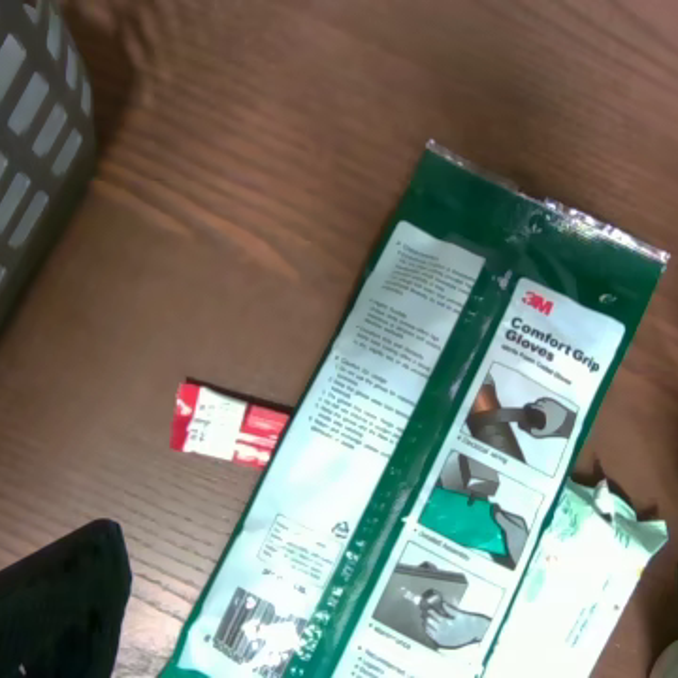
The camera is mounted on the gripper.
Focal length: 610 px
The span of the small red packet from edge to edge is 3.3 cm.
Measured end to end, the small red packet is approximately 5.3 cm.
The range from the camera to the green glove package is 29.3 cm.
